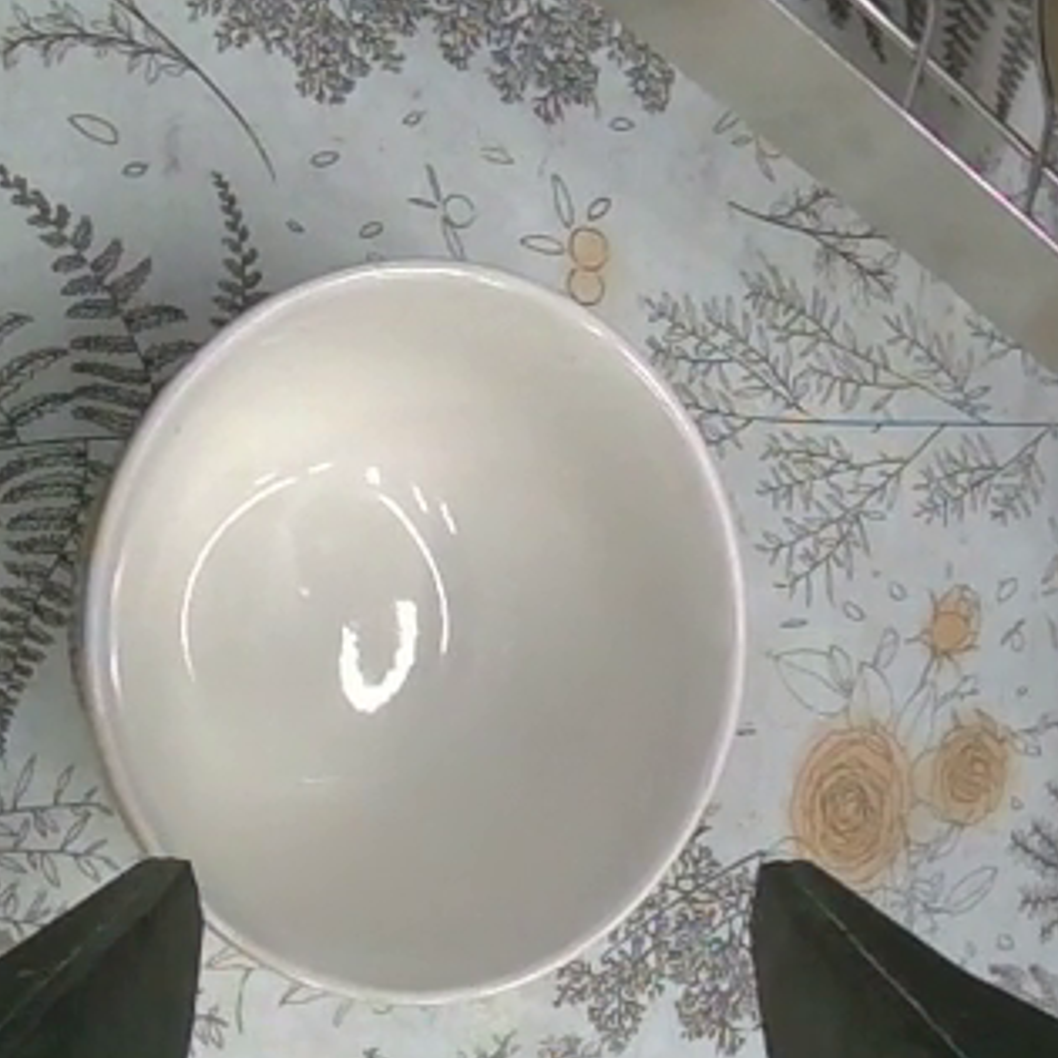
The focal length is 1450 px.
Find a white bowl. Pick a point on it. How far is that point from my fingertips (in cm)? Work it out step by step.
Where the fingertips would meet: at (482, 873), depth: about 14.9 cm
White bowl: at (411, 616), depth: about 28.6 cm
Forward = object depth - fingertip depth = 28.6 - 14.9 = 13.7 cm
Right of the fingertips: about -1.6 cm
Down from the fingertips: about -3.3 cm
Total distance = sqrt(forward^2 + right^2 + down^2) = sqrt(13.7^2 + (-1.6)^2 + (-3.3)^2) = 14.2 cm
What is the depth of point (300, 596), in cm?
27.3
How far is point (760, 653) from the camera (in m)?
0.334
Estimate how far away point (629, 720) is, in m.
0.262
